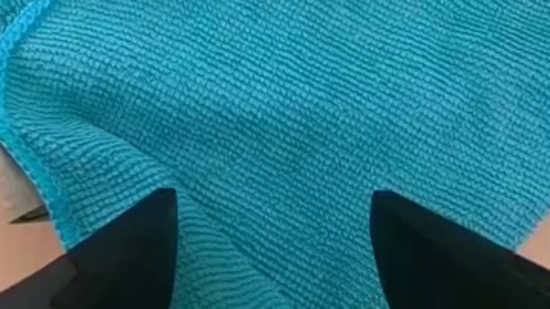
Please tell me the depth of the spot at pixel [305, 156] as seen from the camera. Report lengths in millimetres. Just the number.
133
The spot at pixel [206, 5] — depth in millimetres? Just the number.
131
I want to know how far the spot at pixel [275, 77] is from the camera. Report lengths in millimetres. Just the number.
131
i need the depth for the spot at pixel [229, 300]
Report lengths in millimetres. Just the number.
122
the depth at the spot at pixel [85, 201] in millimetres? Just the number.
119
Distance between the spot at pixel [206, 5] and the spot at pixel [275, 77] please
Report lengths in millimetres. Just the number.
27
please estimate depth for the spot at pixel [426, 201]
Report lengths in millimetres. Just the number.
138
